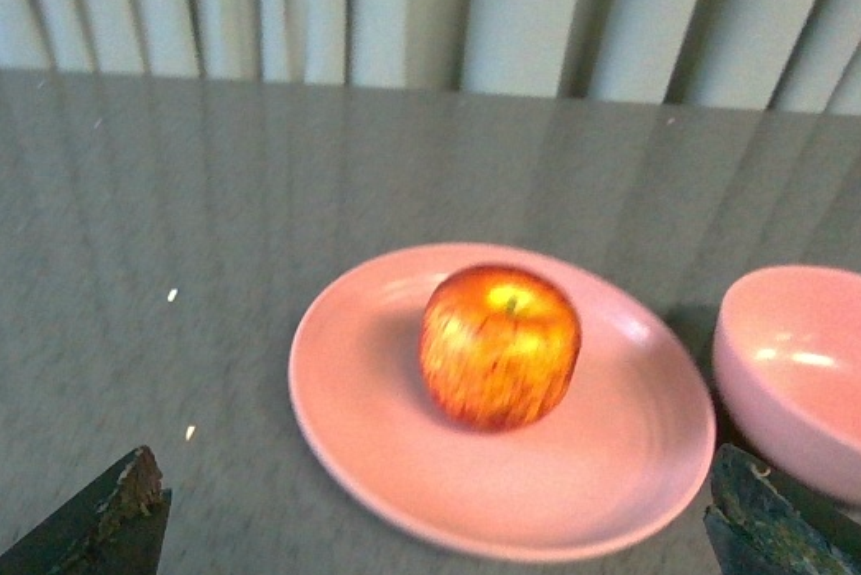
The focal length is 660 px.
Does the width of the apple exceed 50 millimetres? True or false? True.
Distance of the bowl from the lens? 344 millimetres.
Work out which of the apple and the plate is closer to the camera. The apple.
